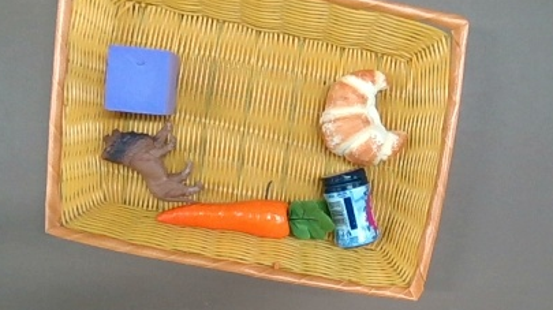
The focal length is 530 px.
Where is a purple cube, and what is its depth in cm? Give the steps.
Pixel: (142, 74)
Endpoints: (105, 77), (176, 83)
Size in pixels = sqrt((176 - 105)**2 + (83 - 77)**2) = 71 px
Real size ~ 6.6 cm
Distance from the camera = focal length * real size / size in pixels = 530 * 6.6 / 71 = 49.3 cm
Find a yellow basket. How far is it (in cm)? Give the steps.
Pixel: (260, 43)
Endpoints: (52, 89), (449, 161)
Size in pixels = sqrt((449 - 52)**2 + (161 - 89)**2) = 403 px
Real size ~ 38.8 cm
Distance from the camera = focal length * real size / size in pixels = 530 * 38.8 / 403 = 51.0 cm
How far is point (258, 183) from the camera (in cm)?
57.7
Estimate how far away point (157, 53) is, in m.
0.501
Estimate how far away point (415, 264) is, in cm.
53.9
